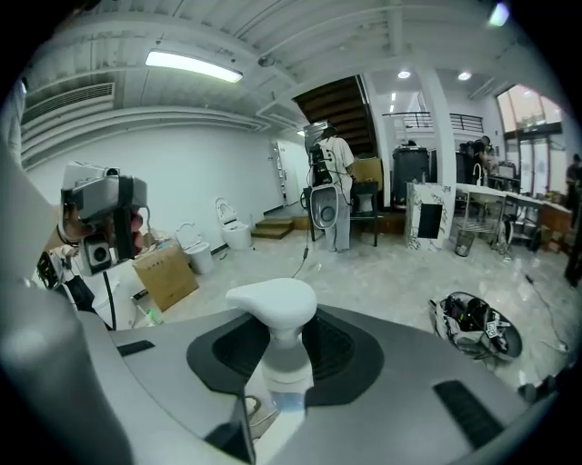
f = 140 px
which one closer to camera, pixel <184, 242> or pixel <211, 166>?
pixel <184, 242>
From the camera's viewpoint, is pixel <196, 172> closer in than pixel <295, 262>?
no
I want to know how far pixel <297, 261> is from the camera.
177 cm
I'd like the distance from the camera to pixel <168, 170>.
165 cm
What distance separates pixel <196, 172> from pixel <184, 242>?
129 cm
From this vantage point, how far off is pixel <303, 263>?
169 cm
